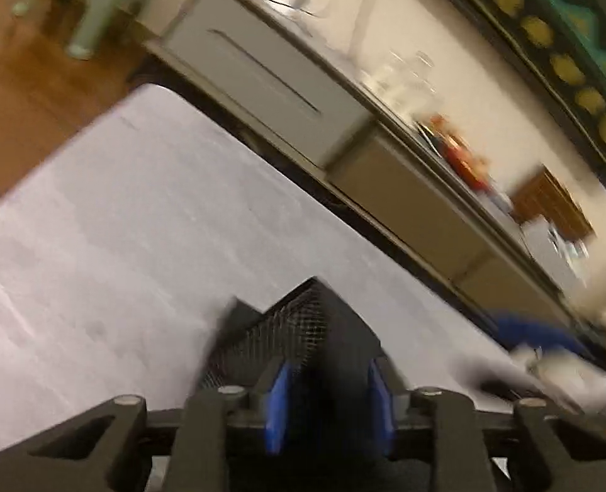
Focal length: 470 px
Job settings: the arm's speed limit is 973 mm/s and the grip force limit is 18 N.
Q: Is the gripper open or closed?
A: It looks open, around dark material
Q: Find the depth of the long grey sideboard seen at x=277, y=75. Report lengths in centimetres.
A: 123.0 cm
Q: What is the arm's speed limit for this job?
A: The arm's speed limit is 973 mm/s.
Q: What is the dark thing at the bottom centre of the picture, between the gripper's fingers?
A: Black mesh-like material
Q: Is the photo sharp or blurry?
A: The photo is blurry, especially in the background and on the right side.
